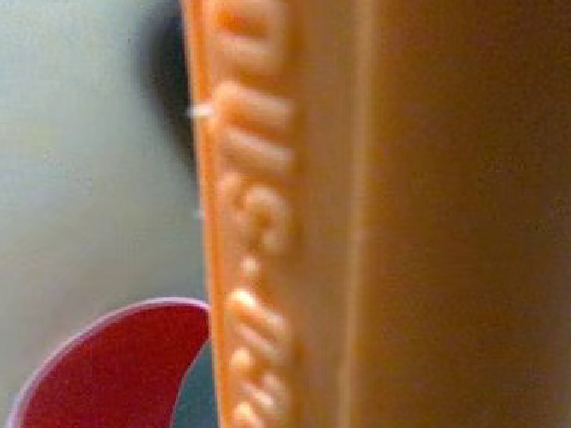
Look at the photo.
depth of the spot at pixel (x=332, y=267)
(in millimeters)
That's 52 mm.

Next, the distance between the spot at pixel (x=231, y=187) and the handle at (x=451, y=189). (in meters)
Estimated: 0.020 m.

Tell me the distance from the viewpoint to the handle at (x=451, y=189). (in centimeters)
Roughly 4.6 cm.

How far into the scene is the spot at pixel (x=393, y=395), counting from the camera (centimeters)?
The spot at pixel (x=393, y=395) sits about 5.4 cm away.

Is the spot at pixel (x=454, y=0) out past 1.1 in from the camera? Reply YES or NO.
YES.

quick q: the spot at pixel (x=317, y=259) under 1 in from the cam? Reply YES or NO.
NO.

